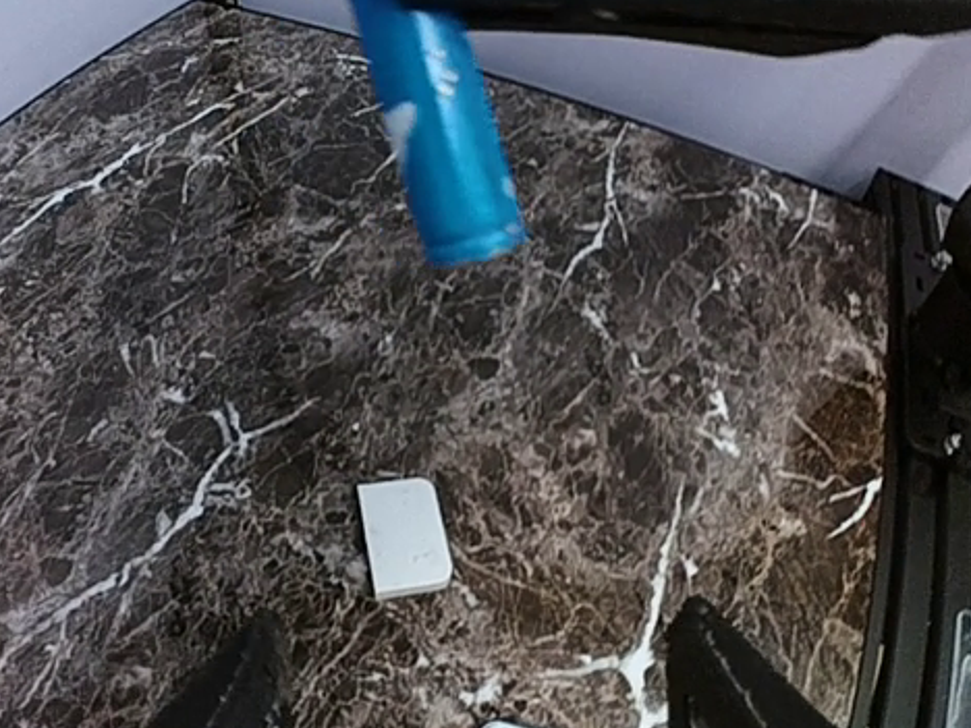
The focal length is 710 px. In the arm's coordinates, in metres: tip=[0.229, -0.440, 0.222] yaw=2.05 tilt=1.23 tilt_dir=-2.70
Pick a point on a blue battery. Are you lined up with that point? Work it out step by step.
Blue battery: pixel (430, 86)
Spot straight below the gripper: below the image
Offset right in the image: about -0.012 m
Offset up in the image: about 0.027 m
Image right, in the arm's axes = (cos(yaw), sin(yaw)) = (cos(2.05), sin(2.05)) = (-0.461, 0.887)
Image up, in the arm's axes = (-sin(yaw), cos(yaw)) = (-0.887, -0.461)
Move = offset right * image right + offset up * image up = -0.012 * (-0.461, 0.887) + 0.027 * (-0.887, -0.461) = (-0.018, -0.023) m
Target = tip + move = (0.229, -0.440) + (-0.018, -0.023) = (0.211, -0.463) m
Distance to move = sqrt((-0.018)^2 + (-0.023)^2) = 0.029 m
Lined up (within 0.02 m)? 0.029 >= 0.02, so no
